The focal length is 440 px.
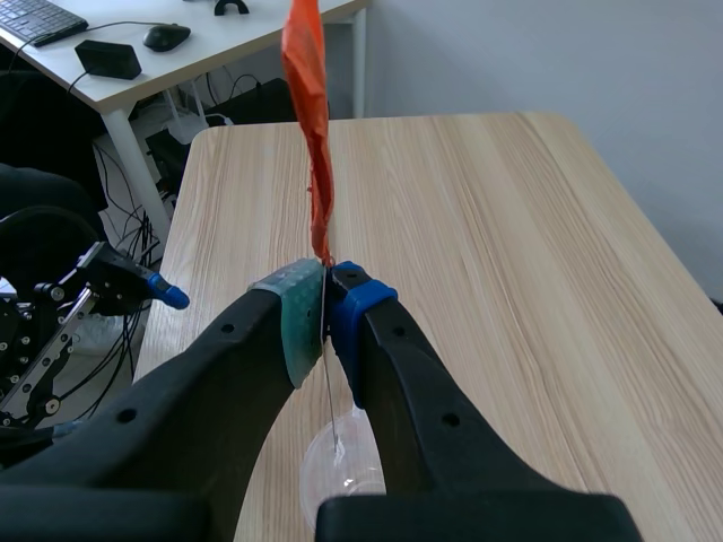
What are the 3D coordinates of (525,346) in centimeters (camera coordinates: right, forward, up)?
(15.6, 43.7, -7.7)

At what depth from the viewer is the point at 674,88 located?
2.506 feet

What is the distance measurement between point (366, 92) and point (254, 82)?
0.35 meters

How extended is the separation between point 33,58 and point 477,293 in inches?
39.36

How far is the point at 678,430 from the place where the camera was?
38.0 cm

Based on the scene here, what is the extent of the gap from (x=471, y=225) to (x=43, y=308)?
0.44 meters

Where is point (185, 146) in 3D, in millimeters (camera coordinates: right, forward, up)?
(-477, 1149, 320)

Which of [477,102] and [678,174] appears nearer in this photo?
[678,174]

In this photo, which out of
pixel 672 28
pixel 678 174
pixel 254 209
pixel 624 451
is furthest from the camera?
pixel 678 174

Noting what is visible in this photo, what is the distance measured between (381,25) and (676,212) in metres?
0.83

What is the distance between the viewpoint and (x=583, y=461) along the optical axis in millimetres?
364

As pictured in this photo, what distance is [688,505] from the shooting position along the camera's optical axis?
342mm

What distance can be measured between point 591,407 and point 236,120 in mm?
1149

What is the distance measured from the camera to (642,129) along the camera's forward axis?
840 mm

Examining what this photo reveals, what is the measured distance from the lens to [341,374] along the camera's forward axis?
1.365 ft

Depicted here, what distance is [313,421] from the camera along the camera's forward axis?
1.271 ft

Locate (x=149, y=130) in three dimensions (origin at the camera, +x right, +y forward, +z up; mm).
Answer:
(-650, 1302, 411)

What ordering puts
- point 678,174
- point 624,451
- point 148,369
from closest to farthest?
point 624,451 → point 148,369 → point 678,174

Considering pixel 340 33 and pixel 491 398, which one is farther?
pixel 340 33

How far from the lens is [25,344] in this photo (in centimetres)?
32.0

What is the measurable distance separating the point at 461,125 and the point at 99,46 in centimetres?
66.6

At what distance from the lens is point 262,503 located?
34.5 centimetres
